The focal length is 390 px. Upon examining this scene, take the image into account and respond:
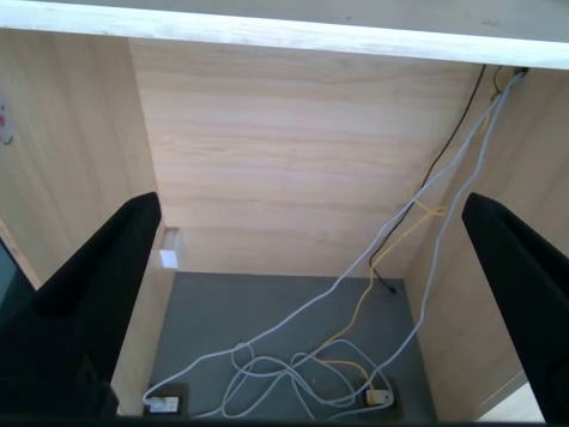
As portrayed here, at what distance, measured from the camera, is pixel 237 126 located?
876 millimetres

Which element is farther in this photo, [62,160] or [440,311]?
[440,311]

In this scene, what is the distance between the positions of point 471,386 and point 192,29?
0.91m

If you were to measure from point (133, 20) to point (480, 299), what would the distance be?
836 mm

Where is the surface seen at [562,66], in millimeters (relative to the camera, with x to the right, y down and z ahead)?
(194, -102, 290)

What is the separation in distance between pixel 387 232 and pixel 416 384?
15.72 inches

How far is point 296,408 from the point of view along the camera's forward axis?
3.291ft

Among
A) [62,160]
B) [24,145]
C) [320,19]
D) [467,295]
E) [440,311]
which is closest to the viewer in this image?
[320,19]

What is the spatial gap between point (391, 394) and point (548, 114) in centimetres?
72.8

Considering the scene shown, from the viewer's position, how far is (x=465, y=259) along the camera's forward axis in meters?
0.92

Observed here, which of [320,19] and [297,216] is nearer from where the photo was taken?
[320,19]

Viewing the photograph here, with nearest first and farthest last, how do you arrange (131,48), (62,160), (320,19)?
1. (320,19)
2. (62,160)
3. (131,48)

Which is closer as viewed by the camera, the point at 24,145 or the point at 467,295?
the point at 24,145

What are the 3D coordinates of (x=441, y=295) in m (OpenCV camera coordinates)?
(0.392, 0.207, 1.021)

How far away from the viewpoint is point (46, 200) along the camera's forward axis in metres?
0.51

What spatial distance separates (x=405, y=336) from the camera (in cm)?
112.9

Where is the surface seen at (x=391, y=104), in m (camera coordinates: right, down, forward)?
(0.220, -0.221, 0.853)

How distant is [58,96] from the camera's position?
20.54 inches

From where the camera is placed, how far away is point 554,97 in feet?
2.26

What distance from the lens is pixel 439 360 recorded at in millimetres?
1022

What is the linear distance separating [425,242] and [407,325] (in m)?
0.24

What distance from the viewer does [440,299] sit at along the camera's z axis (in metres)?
1.03

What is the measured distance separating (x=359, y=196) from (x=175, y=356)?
2.057ft
